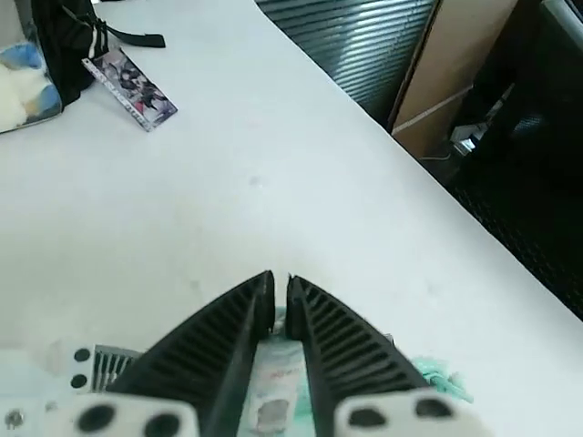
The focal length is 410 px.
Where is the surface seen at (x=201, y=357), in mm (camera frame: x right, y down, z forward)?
(-23, 32, 94)

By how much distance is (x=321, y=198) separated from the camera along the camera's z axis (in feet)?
1.482

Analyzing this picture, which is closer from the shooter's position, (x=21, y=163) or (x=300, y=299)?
(x=300, y=299)

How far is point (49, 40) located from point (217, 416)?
43.9 centimetres

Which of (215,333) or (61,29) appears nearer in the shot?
(215,333)

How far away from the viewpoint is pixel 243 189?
0.436 metres

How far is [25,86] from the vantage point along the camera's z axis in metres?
0.389

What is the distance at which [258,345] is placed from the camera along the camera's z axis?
0.130 m

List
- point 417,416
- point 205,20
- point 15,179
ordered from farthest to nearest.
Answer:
point 205,20, point 15,179, point 417,416

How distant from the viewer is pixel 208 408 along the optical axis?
0.264 feet

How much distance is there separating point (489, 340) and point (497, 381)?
37 mm

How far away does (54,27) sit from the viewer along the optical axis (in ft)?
1.294

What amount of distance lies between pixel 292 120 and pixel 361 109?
100 millimetres

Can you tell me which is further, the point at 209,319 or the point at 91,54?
the point at 91,54

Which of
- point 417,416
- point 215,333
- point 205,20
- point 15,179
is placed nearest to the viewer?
point 417,416

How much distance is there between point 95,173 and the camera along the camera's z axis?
408 millimetres

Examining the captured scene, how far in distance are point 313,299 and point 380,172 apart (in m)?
0.386

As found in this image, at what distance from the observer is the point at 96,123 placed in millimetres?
439

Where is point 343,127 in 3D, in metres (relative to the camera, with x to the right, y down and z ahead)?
(0.052, -0.116, 0.519)

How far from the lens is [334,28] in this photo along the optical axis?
39.66 inches

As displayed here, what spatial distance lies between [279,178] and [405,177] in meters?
0.156

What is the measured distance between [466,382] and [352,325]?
0.327 meters

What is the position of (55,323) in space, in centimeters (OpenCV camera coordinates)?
(-19.7, 8.4, 32.8)
